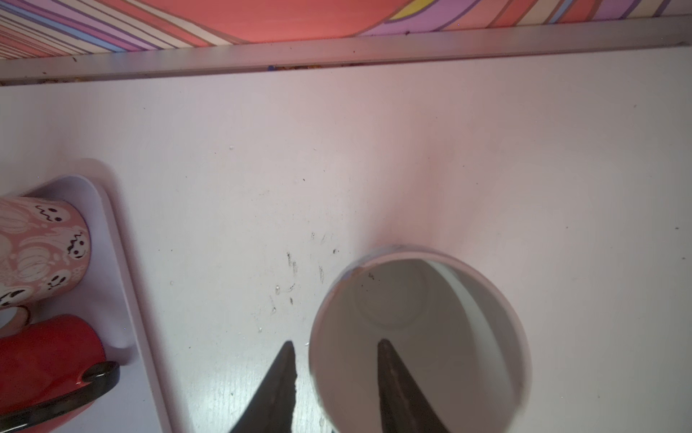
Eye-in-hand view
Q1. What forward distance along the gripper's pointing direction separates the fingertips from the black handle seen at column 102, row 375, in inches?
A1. 2.4 inches

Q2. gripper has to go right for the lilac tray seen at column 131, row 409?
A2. No

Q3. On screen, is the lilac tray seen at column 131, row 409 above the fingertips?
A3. No

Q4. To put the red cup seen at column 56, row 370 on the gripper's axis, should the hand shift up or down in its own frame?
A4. Down

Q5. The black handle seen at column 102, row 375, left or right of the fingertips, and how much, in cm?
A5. Left 18.6 centimeters

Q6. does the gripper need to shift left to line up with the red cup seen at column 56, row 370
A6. Yes

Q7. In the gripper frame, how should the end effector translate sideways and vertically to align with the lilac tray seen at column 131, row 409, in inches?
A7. Left 7.3 inches; down 6.4 inches

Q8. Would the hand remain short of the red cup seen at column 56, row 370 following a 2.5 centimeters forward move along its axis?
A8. Yes

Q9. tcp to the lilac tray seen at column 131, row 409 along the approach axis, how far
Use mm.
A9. 64 millimeters

